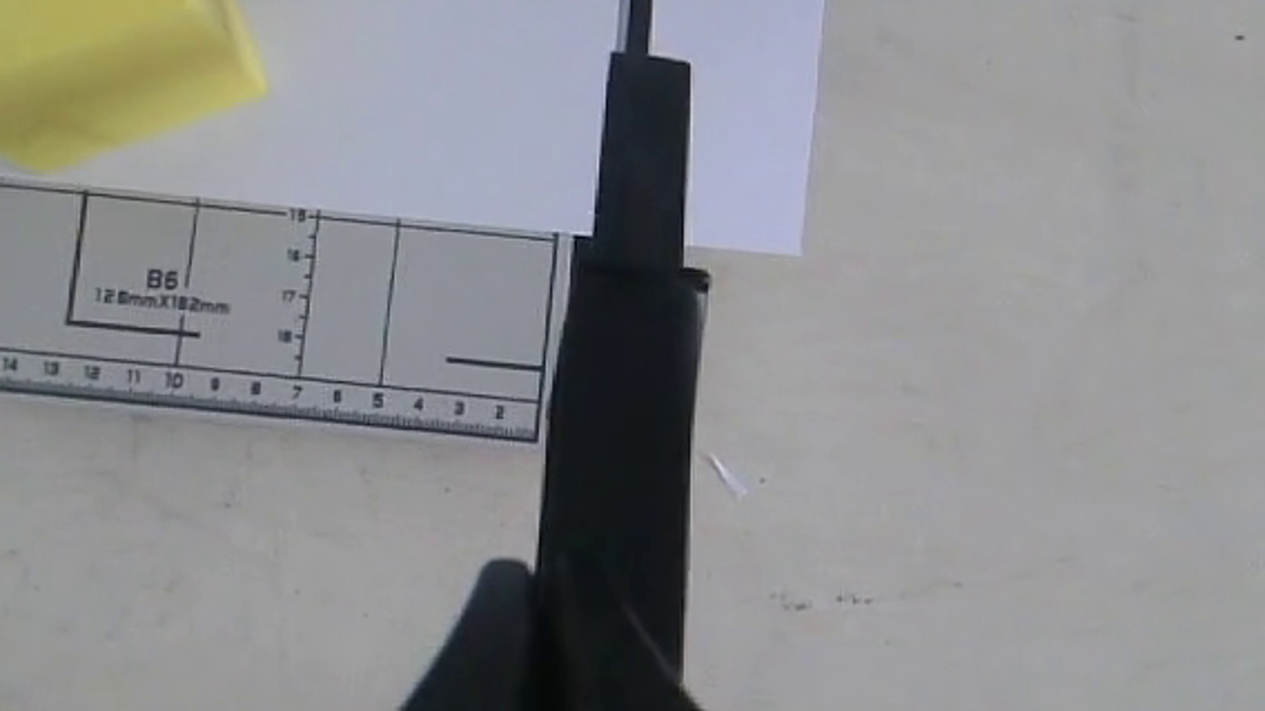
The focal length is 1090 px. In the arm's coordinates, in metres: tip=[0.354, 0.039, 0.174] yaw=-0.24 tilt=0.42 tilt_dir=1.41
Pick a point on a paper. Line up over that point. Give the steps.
Paper: at (430, 3)
Spot straight below the gripper: (558, 503)
Error right in the picture ≈ -0.033 m
Error up in the picture ≈ 0.127 m
Picture right, in the arm's axes = (cos(yaw), sin(yaw)) = (cos(-0.24), sin(-0.24)) = (0.971, -0.238)
Picture up, in the arm's axes = (-sin(yaw), cos(yaw)) = (0.238, 0.971)
Move = error right · picture right + error up · picture up = -0.033 · (0.971, -0.238) + 0.127 · (0.238, 0.971) = (-0.002, 0.131) m
Target = tip + move = (0.354, 0.039) + (-0.002, 0.131) = (0.352, 0.170) m
Length of the move = √((-0.002)² + 0.131²) = 0.131 m
Lined up before the move (within 0.02 m)? 0.131 ≥ 0.02, so no
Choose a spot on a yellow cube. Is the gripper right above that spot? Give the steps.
Yellow cube: at (59, 23)
Spot straight below the gripper: (558, 503)
Error right in the picture ≈ -0.097 m
Error up in the picture ≈ 0.100 m
Picture right, in the arm's axes = (cos(yaw), sin(yaw)) = (cos(-0.24), sin(-0.24)) = (0.971, -0.238)
Picture up, in the arm's axes = (-sin(yaw), cos(yaw)) = (0.238, 0.971)
Move = error right · picture right + error up · picture up = -0.097 · (0.971, -0.238) + 0.100 · (0.238, 0.971) = (-0.070, 0.120) m
Target = tip + move = (0.354, 0.039) + (-0.070, 0.120) = (0.284, 0.159) m
Length of the move = √((-0.070)² + 0.120²) = 0.139 m
Lined up (within 0.02 m)? 0.139 ≥ 0.02, so no
